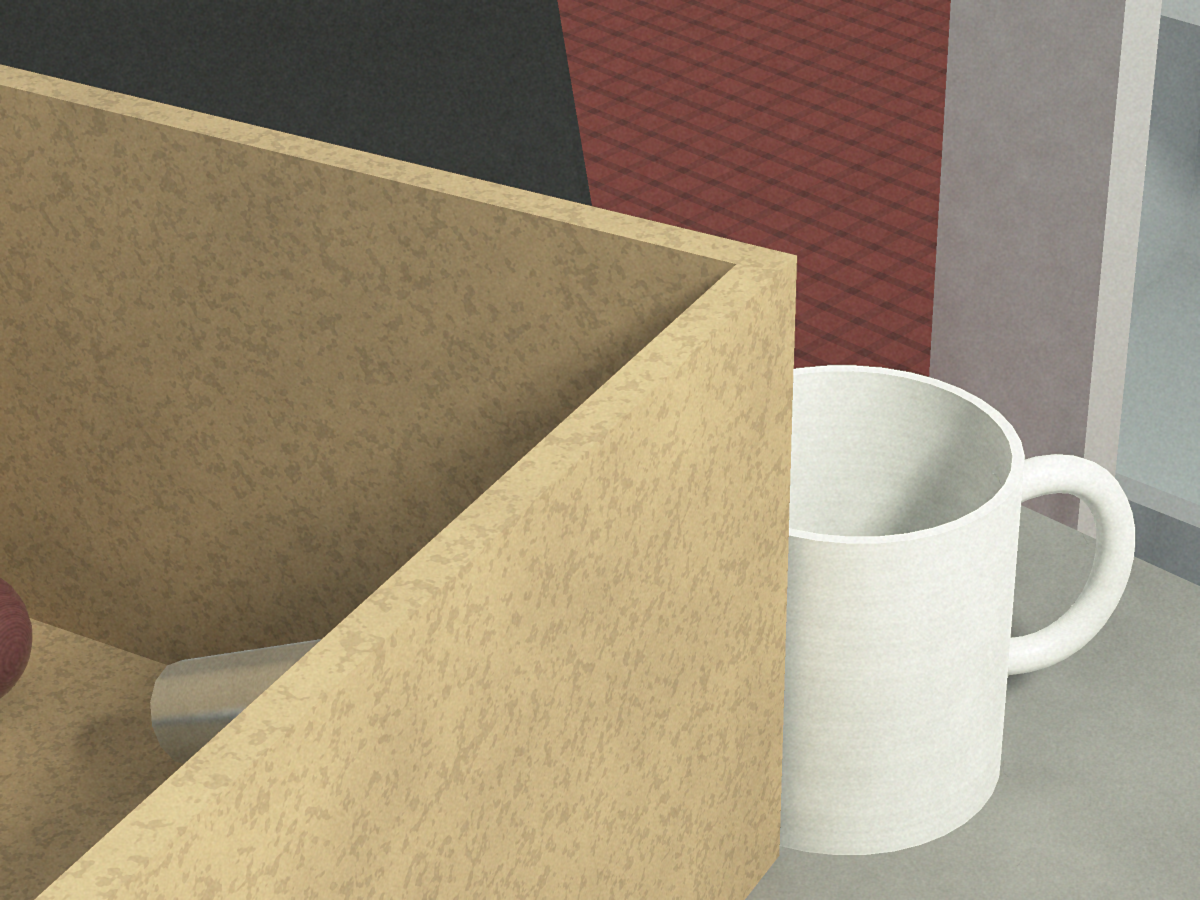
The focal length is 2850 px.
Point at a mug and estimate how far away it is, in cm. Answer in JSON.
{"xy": [913, 603], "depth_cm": 68.3}
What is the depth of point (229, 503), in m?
0.74
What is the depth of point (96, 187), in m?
0.71
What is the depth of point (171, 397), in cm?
73.7
